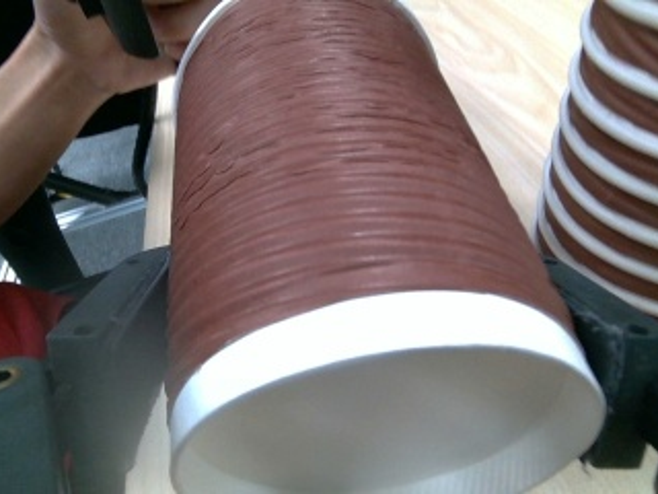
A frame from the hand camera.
<question>Range to the cup @ (325, 186) (cm)?</question>
<answer>About 6.2 centimetres</answer>
<question>Which has more distance from the camera: the spot at pixel (54, 276) or the spot at pixel (225, 73)?</question>
<answer>The spot at pixel (54, 276)</answer>
<question>Any idea how far the cup @ (325, 186) is from the spot at pixel (574, 215) (cm)?</question>
<answer>About 11.9 centimetres</answer>
<question>Quick one: depth of the spot at pixel (591, 167) (cm)?</question>
<answer>About 13.4 centimetres</answer>
